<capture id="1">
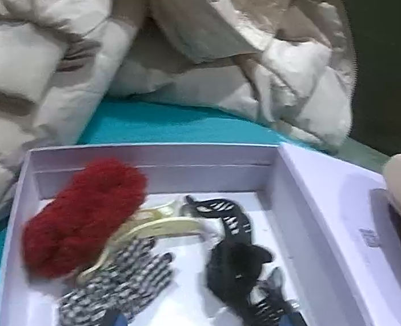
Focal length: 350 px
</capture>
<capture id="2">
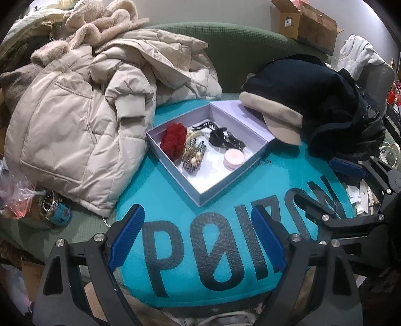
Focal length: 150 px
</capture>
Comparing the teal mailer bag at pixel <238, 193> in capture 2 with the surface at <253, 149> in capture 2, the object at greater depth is the surface at <253, 149> in capture 2.
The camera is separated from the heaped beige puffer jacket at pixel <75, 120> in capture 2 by 0.275 m.
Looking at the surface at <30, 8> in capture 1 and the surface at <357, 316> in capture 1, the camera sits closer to the surface at <357, 316> in capture 1.
